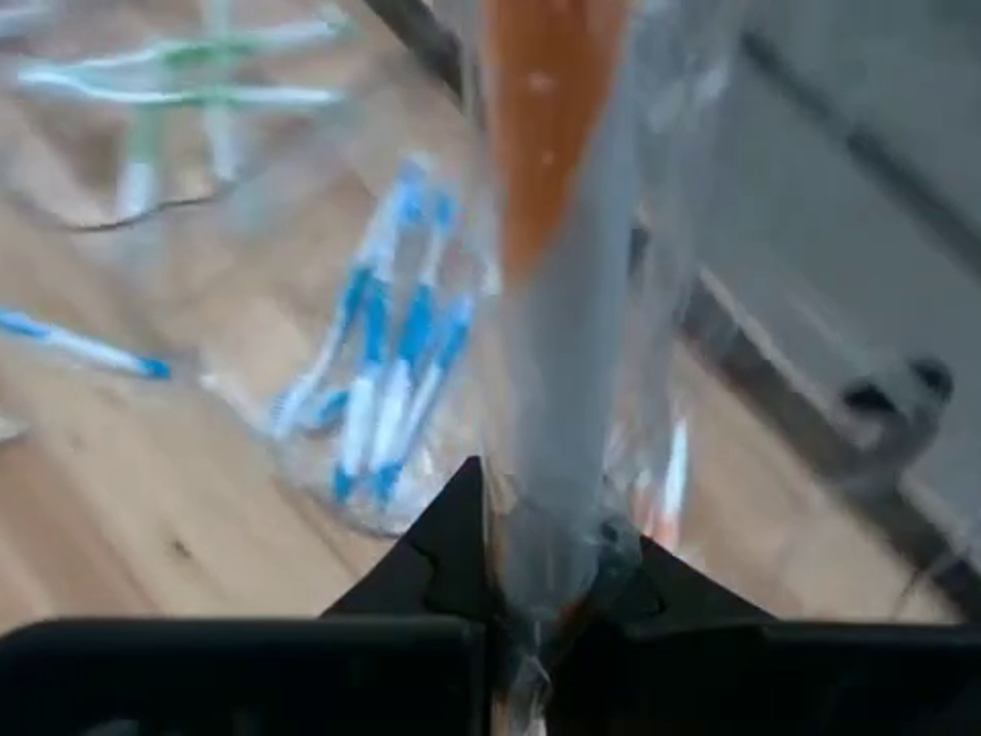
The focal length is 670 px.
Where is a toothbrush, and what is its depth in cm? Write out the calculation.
Pixel: (413, 336)
Opposite edges: (376, 472), (451, 198)
Span in the image = √((451 - 376)² + (472 - 198)²) = 284 px
Real span ≈ 16.7 cm
Distance from the camera = focal length × real span / span in the image = 670 × 16.7 / 284 = 39.4 cm
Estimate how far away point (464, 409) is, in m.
0.370
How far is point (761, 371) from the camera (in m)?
0.406
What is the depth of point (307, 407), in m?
0.348
